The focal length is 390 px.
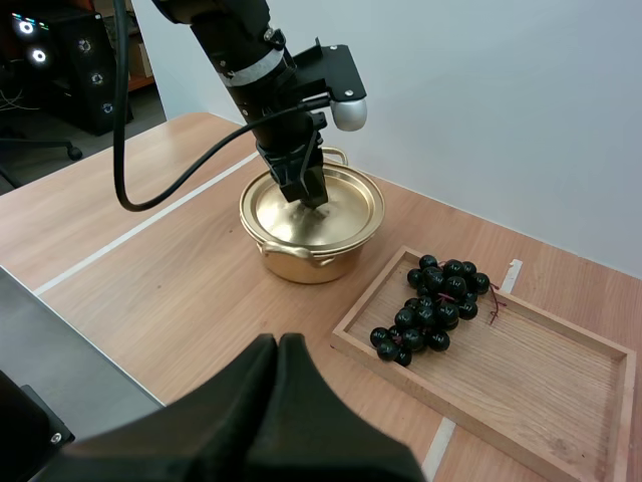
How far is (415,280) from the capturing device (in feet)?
1.45

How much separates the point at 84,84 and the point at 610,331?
227.4cm

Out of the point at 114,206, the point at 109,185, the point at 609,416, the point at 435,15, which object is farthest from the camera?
the point at 109,185

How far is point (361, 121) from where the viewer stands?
340 mm

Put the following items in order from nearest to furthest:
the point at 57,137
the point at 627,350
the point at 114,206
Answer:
the point at 627,350, the point at 114,206, the point at 57,137

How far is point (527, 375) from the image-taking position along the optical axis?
1.247 ft

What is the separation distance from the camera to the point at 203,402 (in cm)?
7.2

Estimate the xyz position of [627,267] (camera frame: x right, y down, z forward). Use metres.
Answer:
(0.386, 0.030, 0.492)

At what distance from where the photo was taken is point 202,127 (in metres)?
0.75

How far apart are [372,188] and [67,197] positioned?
1.480ft

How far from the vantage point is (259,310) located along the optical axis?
1.435 feet

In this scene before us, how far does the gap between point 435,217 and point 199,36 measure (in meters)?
0.40

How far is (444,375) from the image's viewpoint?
37.7 cm

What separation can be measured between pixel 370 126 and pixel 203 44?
34.0 centimetres

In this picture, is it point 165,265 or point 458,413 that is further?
point 165,265

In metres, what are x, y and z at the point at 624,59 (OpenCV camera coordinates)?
(0.294, -0.181, 0.379)

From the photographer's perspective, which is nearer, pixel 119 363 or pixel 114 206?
pixel 119 363

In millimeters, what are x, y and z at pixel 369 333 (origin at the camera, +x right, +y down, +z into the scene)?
(48, 94, 409)

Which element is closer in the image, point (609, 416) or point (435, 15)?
point (609, 416)

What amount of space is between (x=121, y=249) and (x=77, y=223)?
0.310 ft

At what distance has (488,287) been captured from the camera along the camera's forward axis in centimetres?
40.9

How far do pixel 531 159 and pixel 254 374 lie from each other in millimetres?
500

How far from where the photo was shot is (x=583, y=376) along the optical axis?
0.38 meters
